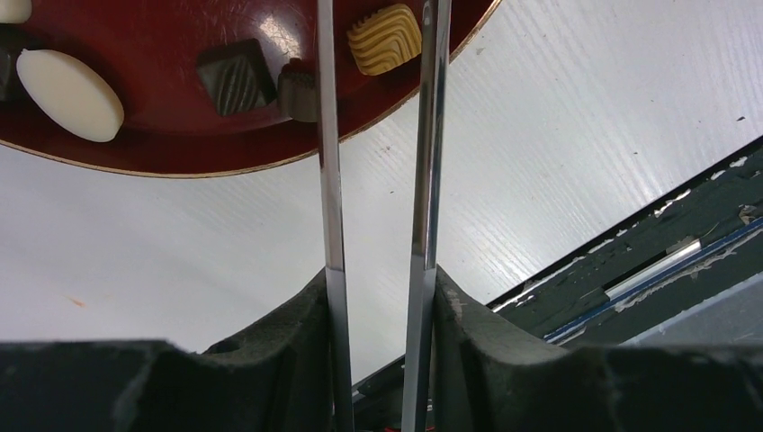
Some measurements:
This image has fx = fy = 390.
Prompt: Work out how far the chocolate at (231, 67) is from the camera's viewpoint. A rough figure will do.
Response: Depth: 16 cm.

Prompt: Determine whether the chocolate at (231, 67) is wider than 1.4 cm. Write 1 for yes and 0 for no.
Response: 1

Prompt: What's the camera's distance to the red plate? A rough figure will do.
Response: The camera is 16 cm from the red plate.

